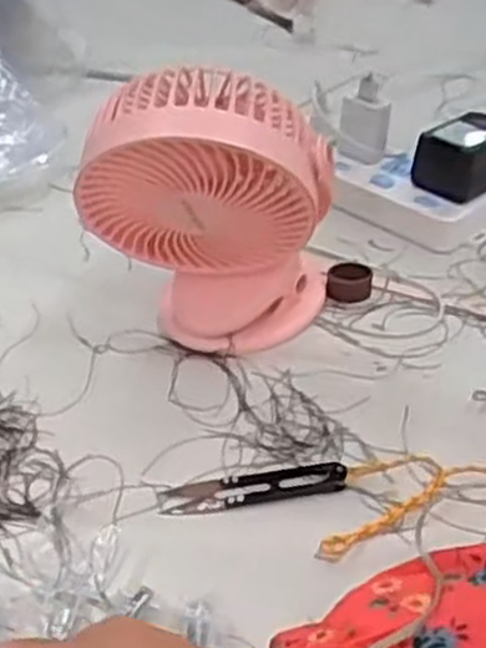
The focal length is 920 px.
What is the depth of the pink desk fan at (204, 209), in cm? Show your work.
Opposite edges: (204, 68), (204, 353)
Actual span ≈ 17.5 cm
Apparent span = 353 − 68 = 285 px
Depth = focal length × actual span ÷ apparent span = 920 × 17.5 ÷ 285 = 56.5 cm
